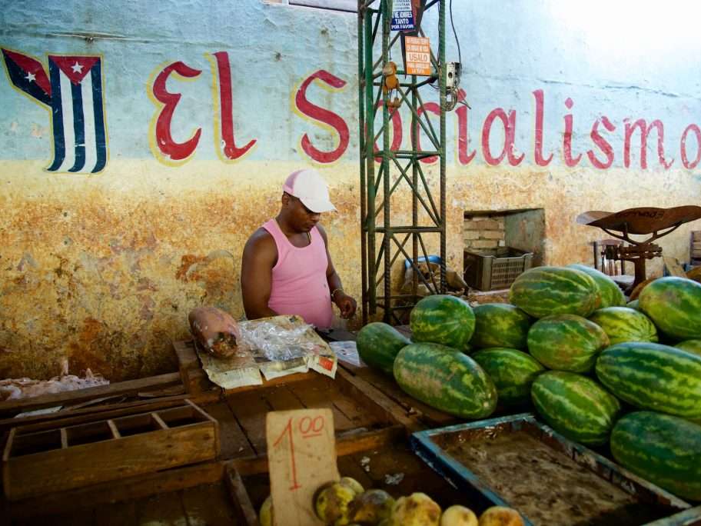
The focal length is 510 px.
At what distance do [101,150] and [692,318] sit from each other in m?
5.01

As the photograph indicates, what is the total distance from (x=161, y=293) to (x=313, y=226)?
98.4 inches

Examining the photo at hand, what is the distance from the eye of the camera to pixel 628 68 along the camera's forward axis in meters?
7.51

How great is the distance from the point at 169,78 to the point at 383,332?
4.18m

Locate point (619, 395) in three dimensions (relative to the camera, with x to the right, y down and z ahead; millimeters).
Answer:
(816, 402, 1541)

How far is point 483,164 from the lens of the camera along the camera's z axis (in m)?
6.66

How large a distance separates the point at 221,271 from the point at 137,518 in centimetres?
436

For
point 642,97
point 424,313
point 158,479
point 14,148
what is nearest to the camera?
point 158,479

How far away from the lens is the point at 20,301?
4.85 m

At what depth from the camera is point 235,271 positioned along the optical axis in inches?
218

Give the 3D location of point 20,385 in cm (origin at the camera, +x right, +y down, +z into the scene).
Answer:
(-257, 96, 402)

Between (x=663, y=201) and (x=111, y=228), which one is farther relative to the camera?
(x=663, y=201)

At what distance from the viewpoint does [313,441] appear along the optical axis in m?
1.21

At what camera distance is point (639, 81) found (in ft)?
24.9

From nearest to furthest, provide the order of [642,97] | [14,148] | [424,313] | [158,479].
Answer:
[158,479], [424,313], [14,148], [642,97]

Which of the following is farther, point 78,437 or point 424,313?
point 424,313

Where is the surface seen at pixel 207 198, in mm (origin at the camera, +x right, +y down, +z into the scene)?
(-1509, -676, 5403)

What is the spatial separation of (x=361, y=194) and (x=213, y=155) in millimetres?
1617

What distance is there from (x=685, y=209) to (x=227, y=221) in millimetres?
4245

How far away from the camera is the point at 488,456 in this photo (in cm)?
153

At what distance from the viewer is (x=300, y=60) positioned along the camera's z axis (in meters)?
5.71

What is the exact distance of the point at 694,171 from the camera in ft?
26.8

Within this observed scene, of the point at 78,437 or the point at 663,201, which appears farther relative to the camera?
the point at 663,201
